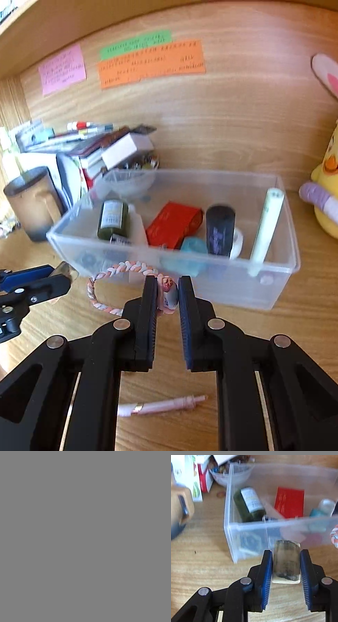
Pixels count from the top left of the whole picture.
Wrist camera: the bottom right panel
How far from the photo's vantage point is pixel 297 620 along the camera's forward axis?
153 millimetres

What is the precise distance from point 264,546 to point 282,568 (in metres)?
0.079

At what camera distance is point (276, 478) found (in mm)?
273

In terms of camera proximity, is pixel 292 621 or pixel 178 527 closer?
pixel 292 621

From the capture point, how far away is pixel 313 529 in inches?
6.82

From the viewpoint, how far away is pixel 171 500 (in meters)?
0.184

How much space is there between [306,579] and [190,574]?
0.173 m

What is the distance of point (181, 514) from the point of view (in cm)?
22.0

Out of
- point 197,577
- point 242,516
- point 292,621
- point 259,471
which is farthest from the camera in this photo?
point 259,471

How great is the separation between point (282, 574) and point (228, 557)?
0.390 feet

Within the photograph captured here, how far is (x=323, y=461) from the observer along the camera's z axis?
340mm

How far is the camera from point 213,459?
10.87 inches

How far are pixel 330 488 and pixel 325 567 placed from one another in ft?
0.710

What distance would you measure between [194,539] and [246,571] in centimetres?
10.7

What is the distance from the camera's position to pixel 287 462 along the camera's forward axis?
34.5cm

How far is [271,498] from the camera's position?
0.298 meters

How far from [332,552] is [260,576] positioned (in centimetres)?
17.5

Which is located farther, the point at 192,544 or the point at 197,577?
the point at 192,544

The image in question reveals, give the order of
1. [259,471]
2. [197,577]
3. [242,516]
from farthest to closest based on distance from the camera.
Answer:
[259,471] → [242,516] → [197,577]

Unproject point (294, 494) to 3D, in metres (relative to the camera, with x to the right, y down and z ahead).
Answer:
(0.078, -0.087, 0.262)

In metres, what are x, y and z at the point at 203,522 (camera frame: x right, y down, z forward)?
(-0.098, -0.027, 0.257)

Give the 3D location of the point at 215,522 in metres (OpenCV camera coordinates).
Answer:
(-0.074, -0.027, 0.257)
